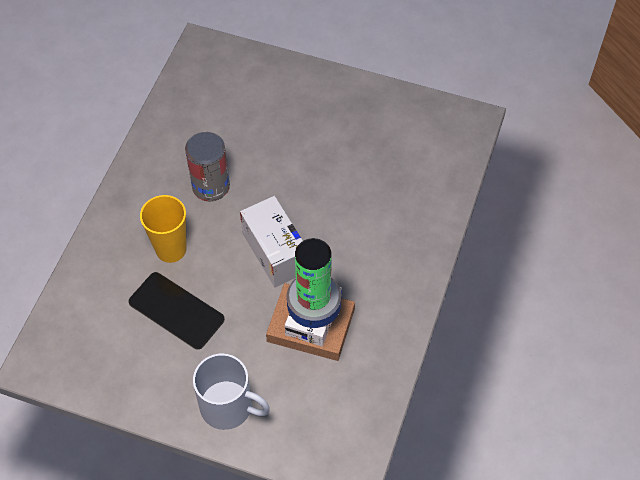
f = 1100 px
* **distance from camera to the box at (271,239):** 5.9 feet.
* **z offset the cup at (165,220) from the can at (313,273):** 0.8 feet.
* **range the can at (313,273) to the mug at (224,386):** 0.9 feet.
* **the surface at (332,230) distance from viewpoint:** 6.2 feet.
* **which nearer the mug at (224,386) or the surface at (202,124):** The mug at (224,386).
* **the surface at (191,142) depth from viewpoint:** 6.0 feet.
